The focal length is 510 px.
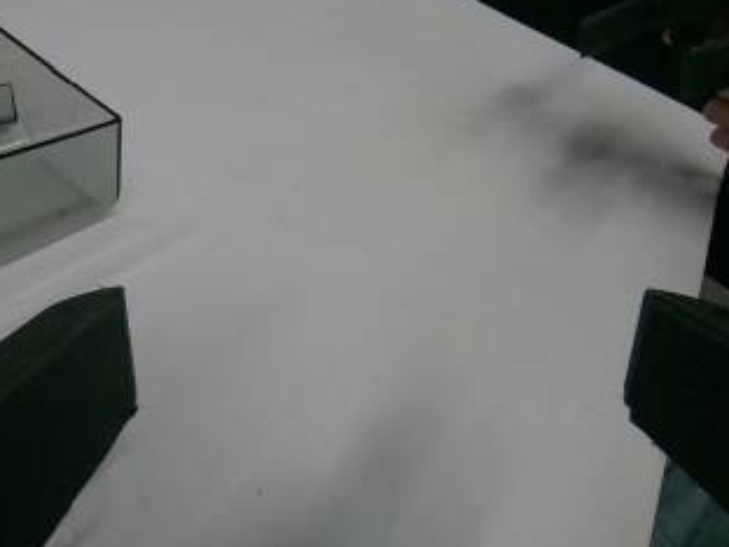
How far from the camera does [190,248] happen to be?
7.50 inches

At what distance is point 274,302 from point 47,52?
0.187 meters

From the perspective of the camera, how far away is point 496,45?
18.29 inches

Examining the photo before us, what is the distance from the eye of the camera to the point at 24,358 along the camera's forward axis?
0.197 ft

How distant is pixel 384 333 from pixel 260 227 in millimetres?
68

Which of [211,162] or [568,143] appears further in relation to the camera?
[568,143]

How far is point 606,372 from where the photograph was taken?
0.220 m

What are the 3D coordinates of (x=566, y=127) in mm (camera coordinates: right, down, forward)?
(150, -110, 388)

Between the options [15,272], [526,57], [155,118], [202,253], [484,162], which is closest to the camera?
[15,272]

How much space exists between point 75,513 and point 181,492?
25 mm

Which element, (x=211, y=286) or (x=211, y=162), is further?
(x=211, y=162)

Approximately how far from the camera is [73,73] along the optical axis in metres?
0.242

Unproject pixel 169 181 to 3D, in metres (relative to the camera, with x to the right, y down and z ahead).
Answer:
(-0.084, -0.040, 0.212)

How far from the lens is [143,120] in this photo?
0.234 meters

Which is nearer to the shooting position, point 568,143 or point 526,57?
point 568,143

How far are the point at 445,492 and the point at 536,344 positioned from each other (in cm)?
8.4

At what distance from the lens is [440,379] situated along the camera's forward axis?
188mm

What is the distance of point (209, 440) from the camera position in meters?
0.145

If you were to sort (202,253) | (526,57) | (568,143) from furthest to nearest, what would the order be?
(526,57) → (568,143) → (202,253)

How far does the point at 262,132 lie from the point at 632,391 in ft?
0.716

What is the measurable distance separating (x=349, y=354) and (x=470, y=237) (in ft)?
0.341

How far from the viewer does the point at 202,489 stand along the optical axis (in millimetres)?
135

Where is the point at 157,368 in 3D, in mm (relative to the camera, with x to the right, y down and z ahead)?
(-65, 29, 154)
